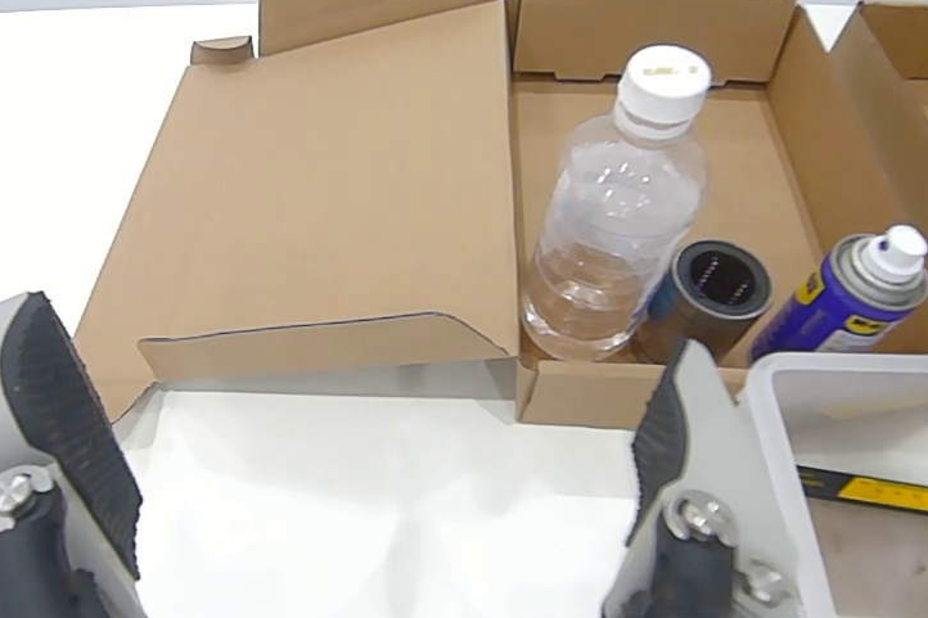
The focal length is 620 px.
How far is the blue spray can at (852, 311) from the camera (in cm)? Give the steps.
Physical size ≈ 4.6 cm
Endpoints: (813, 272), (881, 340)
Size in the image = √((881 − 813)² + (340 − 272)²) = 96 px
Depth = focal length × physical size / size in the image = 620 × 4.6 / 96 = 29.7 cm
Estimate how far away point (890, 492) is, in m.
0.308
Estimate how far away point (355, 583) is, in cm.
30.8
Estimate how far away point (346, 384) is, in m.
0.364
